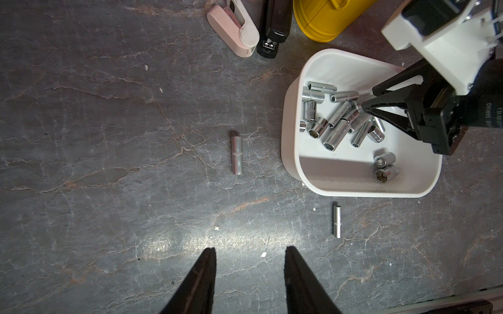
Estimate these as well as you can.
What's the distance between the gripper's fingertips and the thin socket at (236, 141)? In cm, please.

About 15.6 centimetres.

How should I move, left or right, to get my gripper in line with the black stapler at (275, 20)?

For the black stapler at (275, 20), it's right.

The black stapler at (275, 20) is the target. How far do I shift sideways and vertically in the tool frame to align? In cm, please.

It's 3.1 centimetres right and 12.9 centimetres up.

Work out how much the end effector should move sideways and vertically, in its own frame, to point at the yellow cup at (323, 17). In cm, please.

You'd move 9.9 centimetres right and 13.6 centimetres up.

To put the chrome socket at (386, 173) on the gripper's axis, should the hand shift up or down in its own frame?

Go down.

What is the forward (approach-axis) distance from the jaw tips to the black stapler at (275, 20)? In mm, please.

About 196 millimetres along the axis.

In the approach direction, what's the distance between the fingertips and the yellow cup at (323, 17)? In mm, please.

Roughly 224 millimetres.

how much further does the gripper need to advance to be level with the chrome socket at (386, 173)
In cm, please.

Roughly 18.5 centimetres ahead of the tips.

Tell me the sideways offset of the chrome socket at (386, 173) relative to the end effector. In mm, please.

It comes to 227 millimetres right.

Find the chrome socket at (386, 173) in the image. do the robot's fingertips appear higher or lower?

In the image, the robot's fingertips appear lower than the chrome socket at (386, 173).

